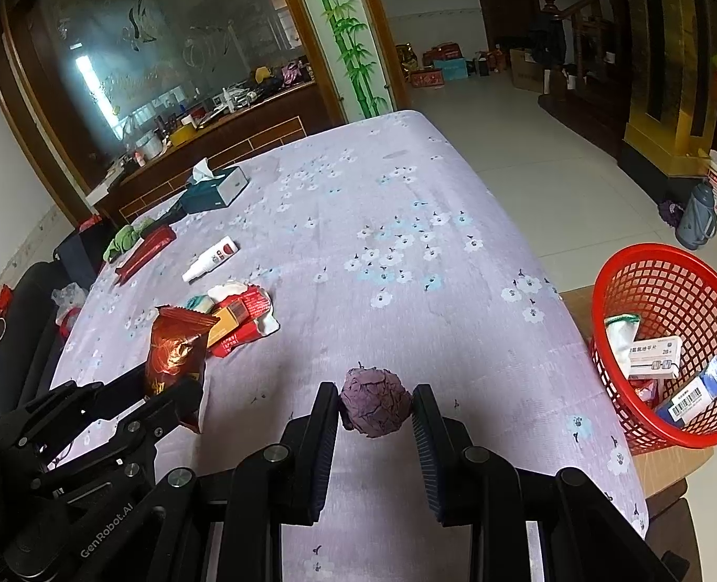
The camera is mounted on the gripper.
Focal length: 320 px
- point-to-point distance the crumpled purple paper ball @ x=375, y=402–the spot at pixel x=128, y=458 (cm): 10.8
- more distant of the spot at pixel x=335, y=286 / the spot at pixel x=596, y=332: spot at pixel x=335, y=286
